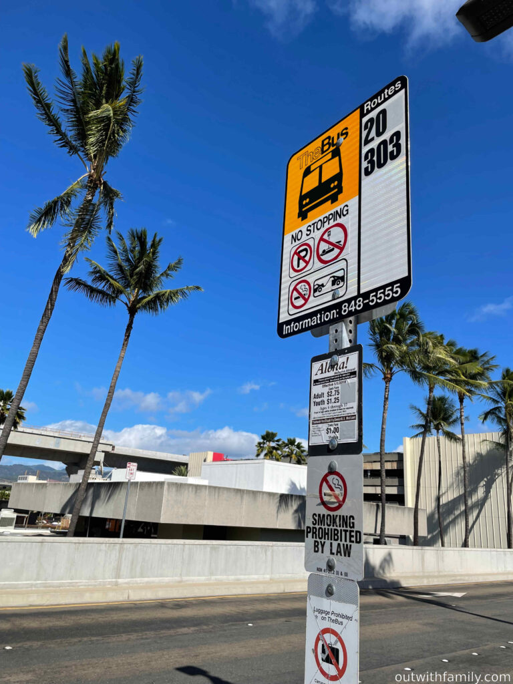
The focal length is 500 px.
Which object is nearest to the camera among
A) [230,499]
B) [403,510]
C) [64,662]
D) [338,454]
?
[338,454]

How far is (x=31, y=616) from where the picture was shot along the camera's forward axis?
9.95 m

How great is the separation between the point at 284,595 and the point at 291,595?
0.24m

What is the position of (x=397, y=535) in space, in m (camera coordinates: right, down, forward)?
(11.15, 15.33, 39.34)

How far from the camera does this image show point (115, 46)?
18.1 metres

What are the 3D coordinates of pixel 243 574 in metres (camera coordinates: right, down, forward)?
(-0.42, 7.43, 15.88)

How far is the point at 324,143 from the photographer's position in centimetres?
373

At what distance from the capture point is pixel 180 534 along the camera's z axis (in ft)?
92.8

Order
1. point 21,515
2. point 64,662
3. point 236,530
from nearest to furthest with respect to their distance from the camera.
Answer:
point 64,662, point 236,530, point 21,515

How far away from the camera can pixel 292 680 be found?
6.88 m

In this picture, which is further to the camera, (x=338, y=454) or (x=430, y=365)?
(x=430, y=365)

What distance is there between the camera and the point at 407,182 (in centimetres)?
302

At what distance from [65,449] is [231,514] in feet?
110

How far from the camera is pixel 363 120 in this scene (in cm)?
346

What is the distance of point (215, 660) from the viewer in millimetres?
7637

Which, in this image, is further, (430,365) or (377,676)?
(430,365)

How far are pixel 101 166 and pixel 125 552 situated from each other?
13367 mm

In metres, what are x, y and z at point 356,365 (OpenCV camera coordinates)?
(0.57, 0.13, 2.81)

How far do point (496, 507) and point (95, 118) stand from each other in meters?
51.3

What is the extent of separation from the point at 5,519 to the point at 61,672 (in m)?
31.4

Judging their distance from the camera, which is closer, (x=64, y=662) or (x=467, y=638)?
(x=64, y=662)

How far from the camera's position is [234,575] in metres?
15.6

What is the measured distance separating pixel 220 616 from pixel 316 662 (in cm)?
975
